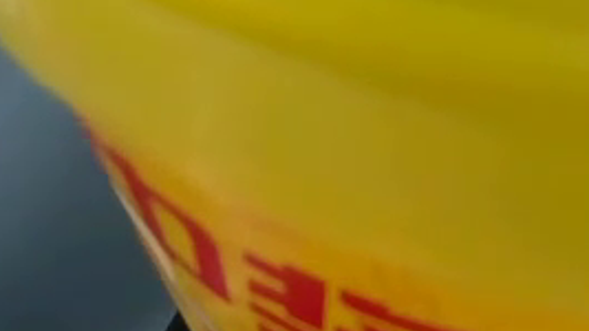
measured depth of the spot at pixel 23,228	0.302m
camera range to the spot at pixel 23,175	0.316m
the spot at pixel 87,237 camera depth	0.298m
